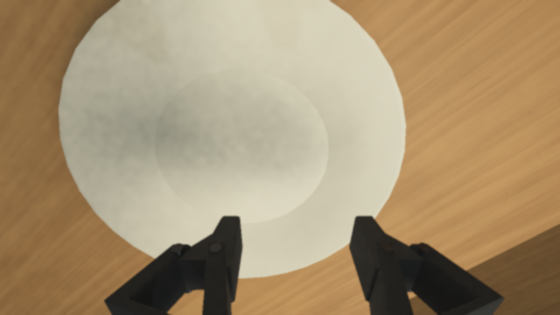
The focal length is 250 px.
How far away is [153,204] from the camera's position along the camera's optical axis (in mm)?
177

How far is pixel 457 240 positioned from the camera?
0.747 ft

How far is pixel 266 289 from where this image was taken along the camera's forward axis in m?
0.245

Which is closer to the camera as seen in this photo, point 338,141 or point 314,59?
point 314,59

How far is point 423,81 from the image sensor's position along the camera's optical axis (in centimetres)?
15.7

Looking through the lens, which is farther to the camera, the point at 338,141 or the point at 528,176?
the point at 528,176

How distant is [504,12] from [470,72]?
1.30 inches

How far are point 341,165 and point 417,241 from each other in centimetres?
12.0

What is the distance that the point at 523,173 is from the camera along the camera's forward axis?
196 mm

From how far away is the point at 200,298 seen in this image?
0.246m

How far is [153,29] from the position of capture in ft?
0.397

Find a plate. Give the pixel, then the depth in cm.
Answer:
(233,125), 15.9 cm

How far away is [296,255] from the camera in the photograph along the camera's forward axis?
0.200 meters

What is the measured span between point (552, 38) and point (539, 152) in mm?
84

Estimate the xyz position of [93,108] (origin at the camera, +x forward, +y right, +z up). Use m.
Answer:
(0.137, -0.102, 0.027)

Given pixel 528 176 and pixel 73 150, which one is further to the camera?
pixel 528 176

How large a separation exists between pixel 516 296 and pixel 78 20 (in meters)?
2.421

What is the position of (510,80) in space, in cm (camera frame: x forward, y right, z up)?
(16.0, 14.8, 4.9)
